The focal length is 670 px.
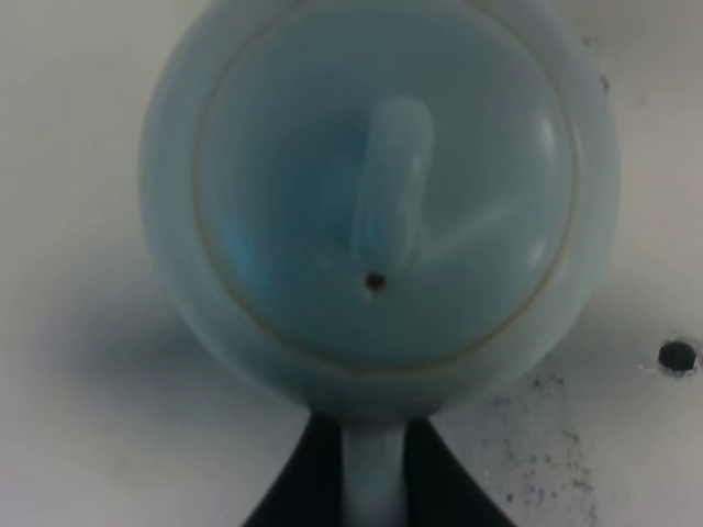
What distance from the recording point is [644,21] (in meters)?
0.162

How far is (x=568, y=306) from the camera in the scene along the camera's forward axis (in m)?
0.164

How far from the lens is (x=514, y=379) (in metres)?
0.166

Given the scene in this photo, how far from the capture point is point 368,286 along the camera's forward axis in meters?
0.146

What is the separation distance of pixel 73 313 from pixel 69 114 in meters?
0.051

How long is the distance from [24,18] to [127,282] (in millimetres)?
72

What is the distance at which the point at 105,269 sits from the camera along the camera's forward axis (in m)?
0.173

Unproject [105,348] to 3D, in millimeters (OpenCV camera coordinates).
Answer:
(-63, 23, 174)

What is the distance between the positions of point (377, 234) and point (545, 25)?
6.5 centimetres

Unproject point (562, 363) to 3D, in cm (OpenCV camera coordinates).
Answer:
(5.3, 2.6, 16.8)

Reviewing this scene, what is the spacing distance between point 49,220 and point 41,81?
0.035m

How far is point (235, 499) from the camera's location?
6.86 inches

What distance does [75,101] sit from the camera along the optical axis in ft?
0.562

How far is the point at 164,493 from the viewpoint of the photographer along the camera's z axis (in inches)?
6.91
